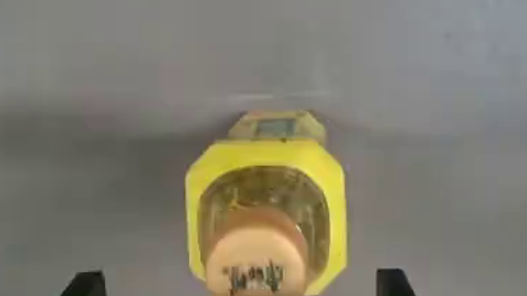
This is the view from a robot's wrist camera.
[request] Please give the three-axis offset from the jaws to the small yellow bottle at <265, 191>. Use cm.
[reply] 0.5 centimeters to the right / 2.0 centimeters up / 1.9 centimeters forward.
